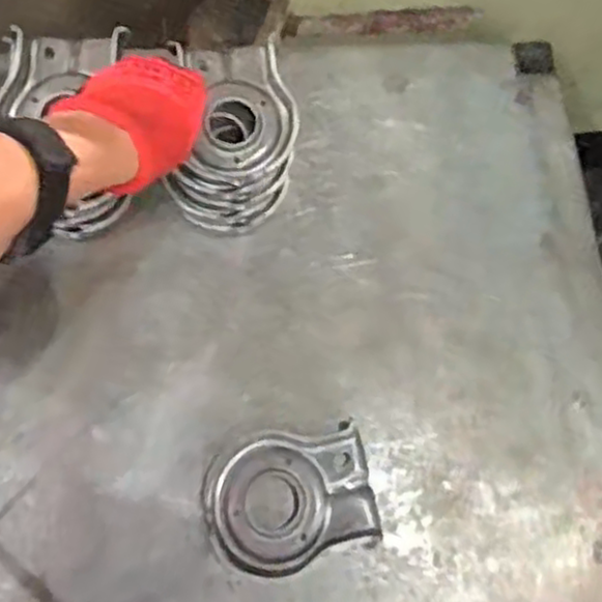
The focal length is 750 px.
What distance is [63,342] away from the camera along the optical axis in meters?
0.634

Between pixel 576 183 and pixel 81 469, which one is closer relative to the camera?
pixel 81 469

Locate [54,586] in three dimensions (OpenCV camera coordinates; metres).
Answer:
(-0.181, 0.205, 0.583)

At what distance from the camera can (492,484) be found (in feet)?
2.024

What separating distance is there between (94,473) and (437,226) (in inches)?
13.95

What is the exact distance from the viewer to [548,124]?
2.270 ft

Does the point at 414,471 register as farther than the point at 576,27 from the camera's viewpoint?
No

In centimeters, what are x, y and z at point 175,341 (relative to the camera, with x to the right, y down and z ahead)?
(-10.6, 3.2, 64.2)

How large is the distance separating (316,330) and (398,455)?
0.390 ft

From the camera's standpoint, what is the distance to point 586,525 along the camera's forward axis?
0.605 m

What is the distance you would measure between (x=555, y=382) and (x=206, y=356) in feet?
0.952

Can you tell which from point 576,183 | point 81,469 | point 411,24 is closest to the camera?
point 81,469

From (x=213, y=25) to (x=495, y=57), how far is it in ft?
2.612

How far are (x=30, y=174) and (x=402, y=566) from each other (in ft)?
1.343

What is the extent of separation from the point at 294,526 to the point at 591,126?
2.340ft

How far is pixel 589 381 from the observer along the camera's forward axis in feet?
2.077

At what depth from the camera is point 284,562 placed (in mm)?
580

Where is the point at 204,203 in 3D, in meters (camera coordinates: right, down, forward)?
(-0.079, -0.081, 0.609)

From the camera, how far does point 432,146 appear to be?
2.265 ft

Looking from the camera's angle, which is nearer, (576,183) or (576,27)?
(576,183)

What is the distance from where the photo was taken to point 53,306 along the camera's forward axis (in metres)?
0.635

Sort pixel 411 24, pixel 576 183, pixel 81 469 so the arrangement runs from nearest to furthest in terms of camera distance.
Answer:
pixel 81 469
pixel 576 183
pixel 411 24

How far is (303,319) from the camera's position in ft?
2.118
